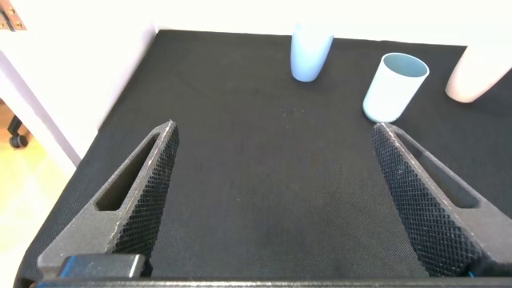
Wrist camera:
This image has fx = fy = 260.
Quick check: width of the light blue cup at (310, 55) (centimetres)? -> 6.7cm
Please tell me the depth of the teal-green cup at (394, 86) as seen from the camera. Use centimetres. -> 38.9cm
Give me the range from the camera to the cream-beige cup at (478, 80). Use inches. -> 17.9in
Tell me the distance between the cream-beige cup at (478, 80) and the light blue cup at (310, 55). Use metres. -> 0.300m
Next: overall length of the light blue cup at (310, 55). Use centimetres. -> 10.7cm
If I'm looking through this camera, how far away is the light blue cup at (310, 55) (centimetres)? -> 47.6cm
